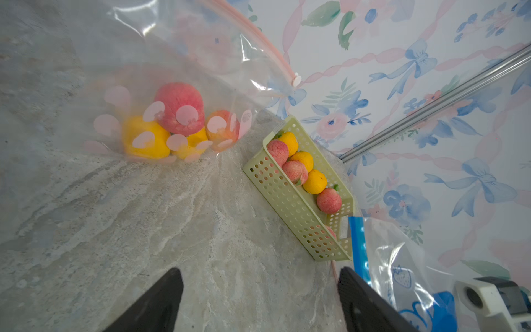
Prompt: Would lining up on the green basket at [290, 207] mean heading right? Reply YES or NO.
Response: YES

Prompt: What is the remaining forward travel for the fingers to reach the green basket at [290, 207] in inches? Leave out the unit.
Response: 9.6

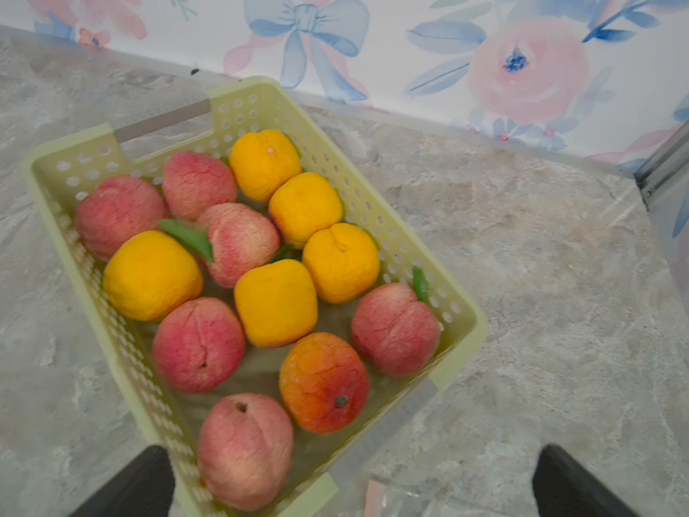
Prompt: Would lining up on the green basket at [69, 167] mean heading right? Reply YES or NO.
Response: NO

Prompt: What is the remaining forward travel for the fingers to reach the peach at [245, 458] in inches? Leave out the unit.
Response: 3.6

